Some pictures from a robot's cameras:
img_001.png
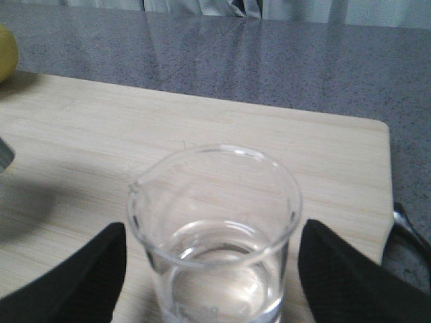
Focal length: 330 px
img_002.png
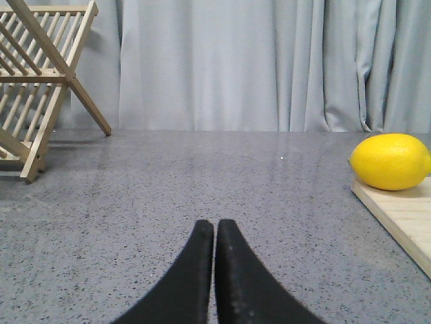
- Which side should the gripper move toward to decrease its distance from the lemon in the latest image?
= right
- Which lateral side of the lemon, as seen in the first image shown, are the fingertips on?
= right
